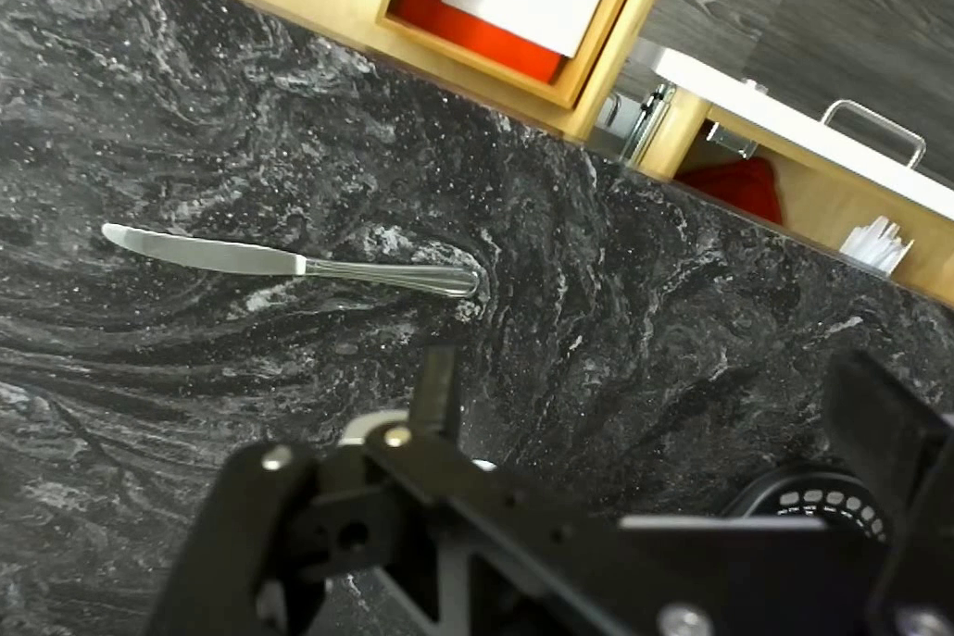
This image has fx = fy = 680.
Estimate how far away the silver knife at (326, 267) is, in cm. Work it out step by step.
Actual size ≈ 22.6 cm
Opposite edges: (110, 240), (477, 286)
Size in pixels = sqrt((477 - 110)^2 + (286 - 240)^2) = 370 px
Depth = focal length * actual size / size in pixels = 680 * 22.6 / 370 = 41.5 cm
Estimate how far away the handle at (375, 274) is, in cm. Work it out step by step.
Actual size ≈ 11.0 cm
Opposite edges: (307, 269), (478, 284)
Size in pixels = sqrt((478 - 307)^2 + (284 - 269)^2) = 172 px
Depth = focal length * actual size / size in pixels = 680 * 11.0 / 172 = 43.5 cm
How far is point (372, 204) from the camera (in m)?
0.423
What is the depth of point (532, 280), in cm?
46.4
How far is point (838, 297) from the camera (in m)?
0.507
